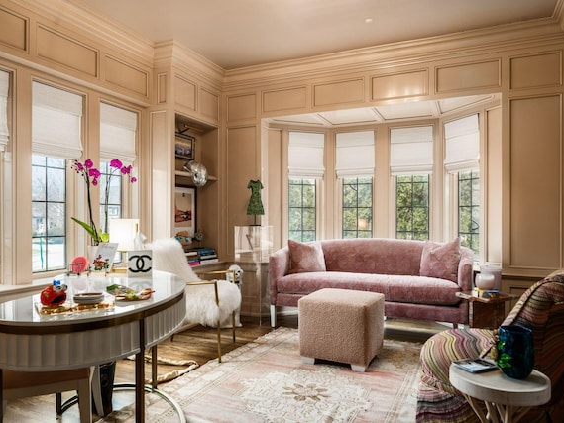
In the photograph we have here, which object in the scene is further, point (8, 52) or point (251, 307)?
point (251, 307)

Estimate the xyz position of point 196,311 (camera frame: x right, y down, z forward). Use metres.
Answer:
(-0.71, 0.83, 3.51)

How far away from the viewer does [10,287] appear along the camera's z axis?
307 cm

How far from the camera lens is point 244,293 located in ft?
16.5

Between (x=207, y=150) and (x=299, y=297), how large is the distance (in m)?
2.18

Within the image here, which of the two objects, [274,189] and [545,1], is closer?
[545,1]

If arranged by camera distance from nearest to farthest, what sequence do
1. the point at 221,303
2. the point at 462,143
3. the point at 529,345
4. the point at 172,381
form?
1. the point at 529,345
2. the point at 172,381
3. the point at 221,303
4. the point at 462,143

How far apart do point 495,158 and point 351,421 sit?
120 inches

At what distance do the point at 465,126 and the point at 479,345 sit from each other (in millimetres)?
2943

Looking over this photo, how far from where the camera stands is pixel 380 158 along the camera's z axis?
5.22 m

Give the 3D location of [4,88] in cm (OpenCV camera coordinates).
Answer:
(-205, -91, 312)

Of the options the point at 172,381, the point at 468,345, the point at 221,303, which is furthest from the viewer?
the point at 221,303

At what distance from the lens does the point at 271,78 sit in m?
4.93

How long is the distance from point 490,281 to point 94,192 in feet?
11.6

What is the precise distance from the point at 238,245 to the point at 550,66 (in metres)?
3.54

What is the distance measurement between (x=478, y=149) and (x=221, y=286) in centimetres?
300

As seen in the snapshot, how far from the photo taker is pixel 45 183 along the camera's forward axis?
11.4 feet

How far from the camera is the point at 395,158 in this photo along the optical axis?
16.9ft

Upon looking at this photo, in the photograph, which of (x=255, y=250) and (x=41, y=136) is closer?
(x=41, y=136)

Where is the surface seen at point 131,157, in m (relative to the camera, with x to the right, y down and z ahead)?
(-1.53, -0.55, 4.27)

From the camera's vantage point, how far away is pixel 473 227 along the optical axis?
458cm

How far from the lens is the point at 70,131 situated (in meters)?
3.62

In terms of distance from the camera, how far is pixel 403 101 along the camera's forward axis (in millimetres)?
4317
